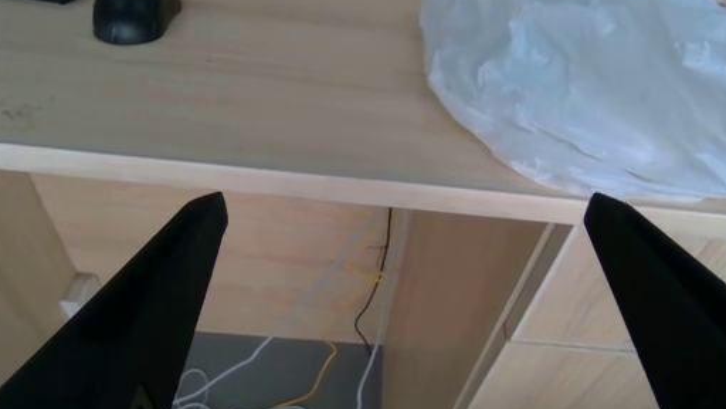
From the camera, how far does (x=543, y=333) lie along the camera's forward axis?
0.345m

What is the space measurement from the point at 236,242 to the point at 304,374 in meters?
0.374

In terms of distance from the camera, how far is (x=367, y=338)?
110.7 centimetres

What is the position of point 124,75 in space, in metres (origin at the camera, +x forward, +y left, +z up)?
(0.321, 0.158, 0.085)

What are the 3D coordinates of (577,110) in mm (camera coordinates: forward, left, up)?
(238, -111, 48)

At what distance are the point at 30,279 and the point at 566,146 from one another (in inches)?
38.05

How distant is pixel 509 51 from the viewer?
0.269 m

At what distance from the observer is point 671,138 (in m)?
0.218

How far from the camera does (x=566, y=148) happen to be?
0.795ft

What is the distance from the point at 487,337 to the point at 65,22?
1.407 feet

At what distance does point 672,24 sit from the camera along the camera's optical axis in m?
0.211

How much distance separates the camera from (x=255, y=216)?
875 mm

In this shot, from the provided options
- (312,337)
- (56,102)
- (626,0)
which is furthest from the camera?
(312,337)

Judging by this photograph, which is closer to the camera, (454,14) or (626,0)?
(626,0)

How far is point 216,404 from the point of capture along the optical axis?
1028mm

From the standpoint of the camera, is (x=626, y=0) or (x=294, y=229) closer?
(x=626, y=0)

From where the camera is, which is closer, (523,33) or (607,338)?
(523,33)

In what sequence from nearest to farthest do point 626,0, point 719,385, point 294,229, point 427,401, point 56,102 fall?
point 719,385, point 626,0, point 56,102, point 427,401, point 294,229

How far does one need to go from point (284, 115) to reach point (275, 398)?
2.960 feet

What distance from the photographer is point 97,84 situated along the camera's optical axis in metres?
0.309

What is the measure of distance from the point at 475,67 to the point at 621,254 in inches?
8.05

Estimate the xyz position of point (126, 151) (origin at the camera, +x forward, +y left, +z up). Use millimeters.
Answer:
(254, 125, 28)

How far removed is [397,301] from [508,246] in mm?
558
